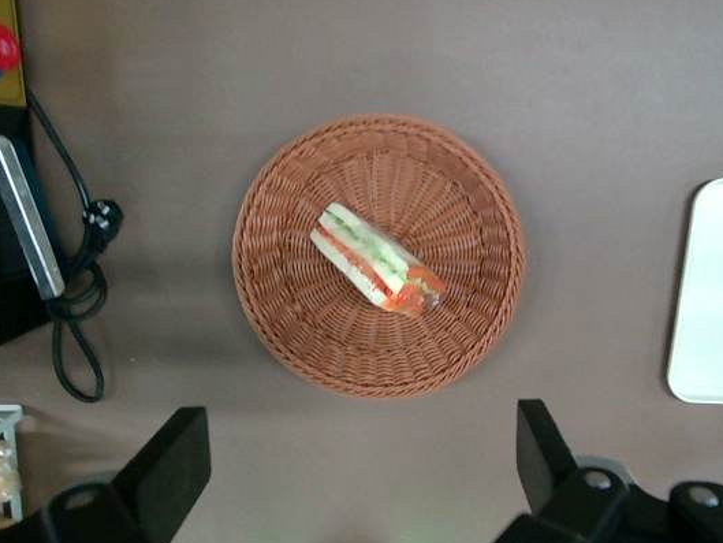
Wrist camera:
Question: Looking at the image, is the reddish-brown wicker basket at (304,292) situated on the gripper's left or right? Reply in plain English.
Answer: I'm going with left.

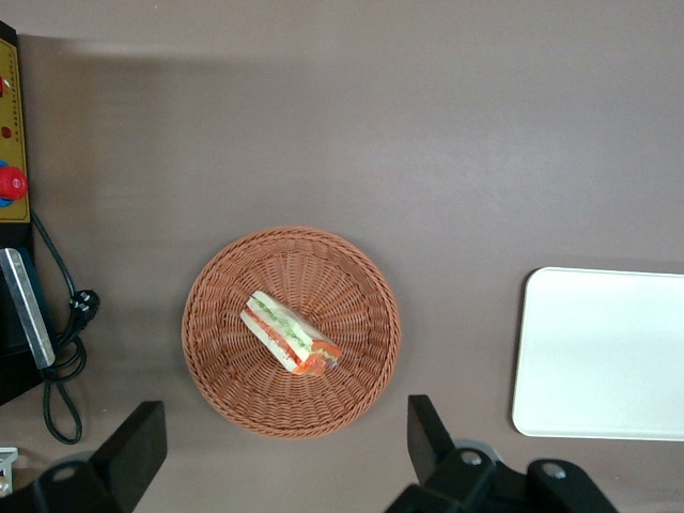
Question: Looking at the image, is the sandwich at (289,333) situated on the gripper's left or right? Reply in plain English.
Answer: I'm going with left.

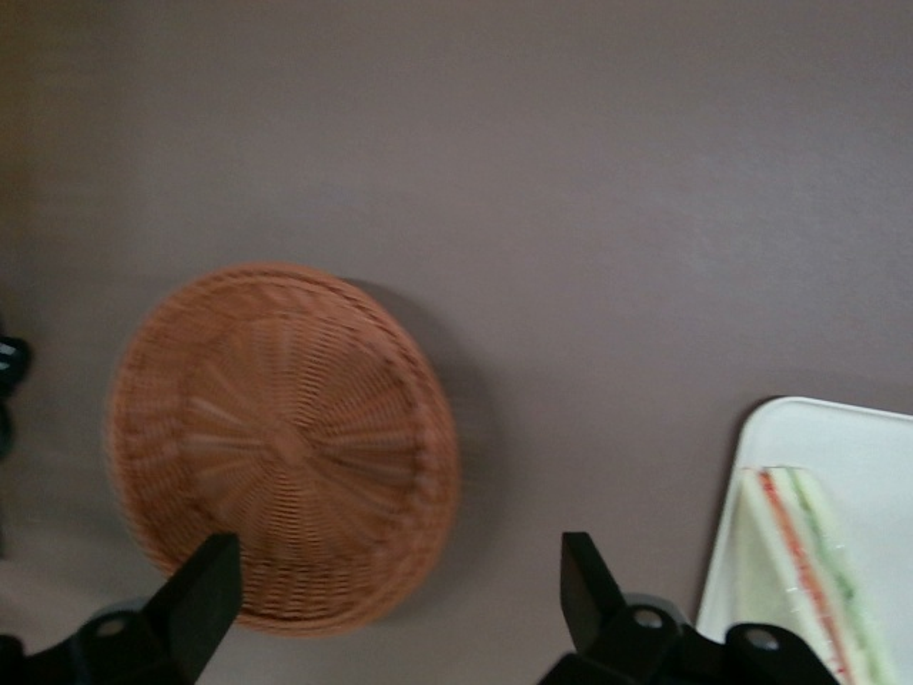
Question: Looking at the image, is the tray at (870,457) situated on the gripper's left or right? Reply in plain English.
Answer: I'm going with right.

